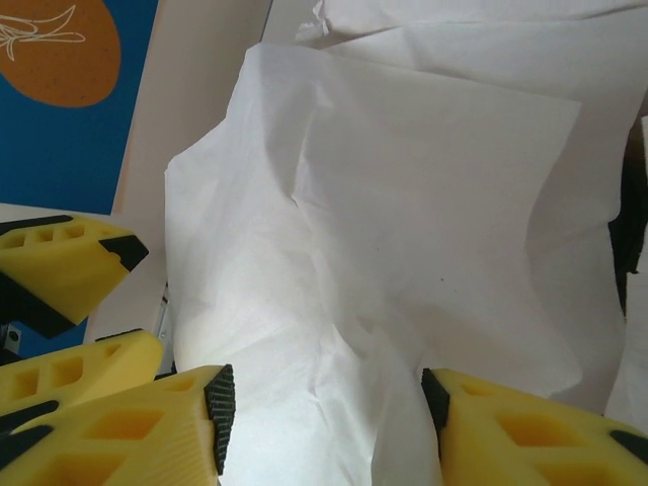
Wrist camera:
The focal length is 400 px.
From the viewpoint of this photo, the spot at x=82, y=104 is 0.553 m away.
From the viewpoint of this photo, the spot at x=127, y=287 is 0.706 m away.
From the viewpoint of this photo, the spot at x=259, y=87 is 0.126 m away.
From the viewpoint of this photo, the spot at x=155, y=344 is 0.151 m away.
From the viewpoint of this photo, the spot at x=60, y=108 is 0.536 m away.
From the viewpoint of this photo, the spot at x=203, y=81 is 0.659 m away.
From where the picture was taken, the spot at x=180, y=129 is about 0.663 m away.
